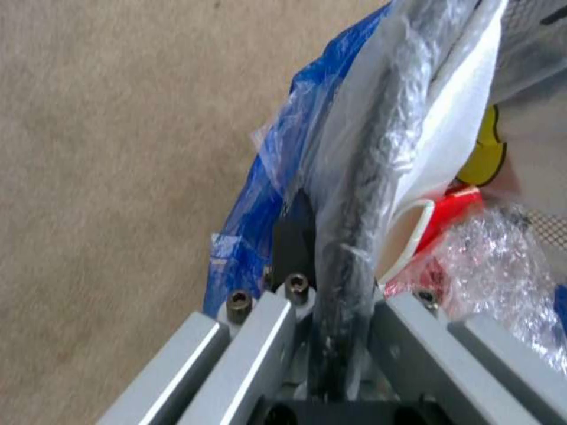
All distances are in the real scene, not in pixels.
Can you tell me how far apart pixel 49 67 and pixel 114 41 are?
6.9cm

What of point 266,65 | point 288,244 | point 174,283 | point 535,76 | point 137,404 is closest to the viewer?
point 137,404

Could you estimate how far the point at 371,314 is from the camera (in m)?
0.092

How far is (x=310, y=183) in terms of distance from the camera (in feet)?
0.411

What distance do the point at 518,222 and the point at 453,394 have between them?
0.670ft

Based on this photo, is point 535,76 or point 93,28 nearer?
point 535,76

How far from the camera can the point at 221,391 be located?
0.202 feet

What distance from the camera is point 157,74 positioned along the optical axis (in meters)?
0.347

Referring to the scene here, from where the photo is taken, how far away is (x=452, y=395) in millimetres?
63

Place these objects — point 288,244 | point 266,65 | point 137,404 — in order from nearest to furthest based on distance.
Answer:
point 137,404 → point 288,244 → point 266,65

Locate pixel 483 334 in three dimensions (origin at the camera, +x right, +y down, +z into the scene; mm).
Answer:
(53, 24, 75)

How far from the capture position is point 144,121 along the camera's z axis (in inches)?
13.01

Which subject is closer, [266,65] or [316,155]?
[316,155]

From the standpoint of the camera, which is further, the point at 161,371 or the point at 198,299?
the point at 198,299

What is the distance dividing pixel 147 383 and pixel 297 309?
0.047 metres

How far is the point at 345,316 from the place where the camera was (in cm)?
8.7

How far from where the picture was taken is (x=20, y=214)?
0.882 ft

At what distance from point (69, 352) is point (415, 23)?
0.330 m

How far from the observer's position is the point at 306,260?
0.363ft

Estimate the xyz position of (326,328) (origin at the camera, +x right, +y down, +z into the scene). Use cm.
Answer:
(1.4, 2.7, 8.9)

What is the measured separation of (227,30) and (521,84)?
1.129 feet

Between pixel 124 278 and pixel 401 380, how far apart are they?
29.0 cm

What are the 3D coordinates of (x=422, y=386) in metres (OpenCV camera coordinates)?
(0.036, 0.034, 0.074)
